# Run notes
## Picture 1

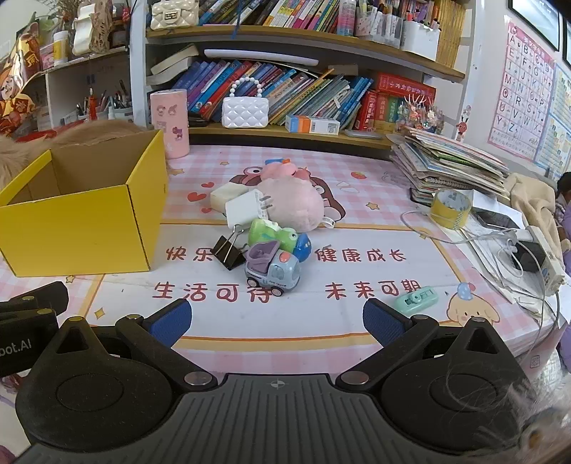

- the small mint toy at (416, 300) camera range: 27 cm
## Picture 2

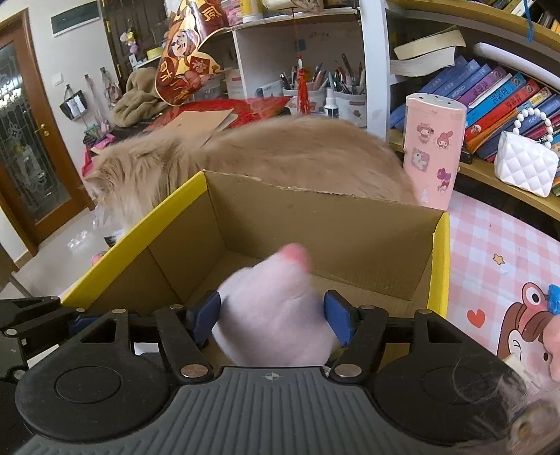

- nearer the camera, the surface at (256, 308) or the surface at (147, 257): The surface at (256, 308)
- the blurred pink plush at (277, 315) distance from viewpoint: 12 cm
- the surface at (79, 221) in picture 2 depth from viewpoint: 196 cm
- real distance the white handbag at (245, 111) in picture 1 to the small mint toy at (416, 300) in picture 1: 60 cm
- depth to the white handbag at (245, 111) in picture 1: 64 cm
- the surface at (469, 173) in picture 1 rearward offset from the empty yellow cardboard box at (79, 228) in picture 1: 24 cm
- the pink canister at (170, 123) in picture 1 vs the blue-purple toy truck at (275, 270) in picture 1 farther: The pink canister
